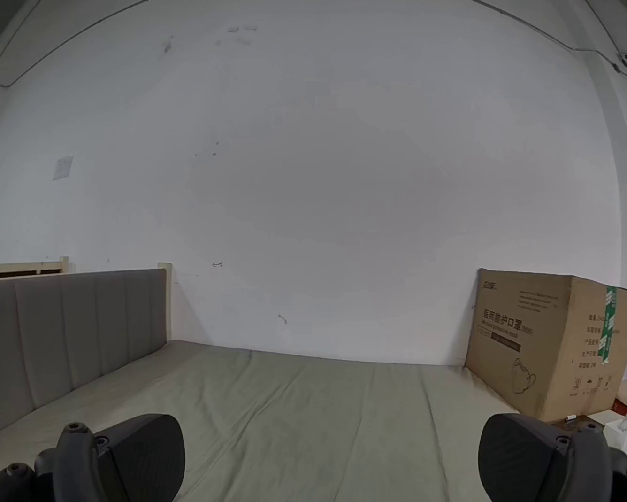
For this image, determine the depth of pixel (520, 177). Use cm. About 115.5 centimetres
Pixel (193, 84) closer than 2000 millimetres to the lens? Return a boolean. True
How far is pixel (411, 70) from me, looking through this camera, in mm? About 1227 millimetres
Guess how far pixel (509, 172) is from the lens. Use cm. About 116.1 centimetres
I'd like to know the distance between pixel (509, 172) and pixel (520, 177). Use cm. About 8.2 centimetres
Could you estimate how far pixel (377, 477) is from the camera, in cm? About 39.4 centimetres
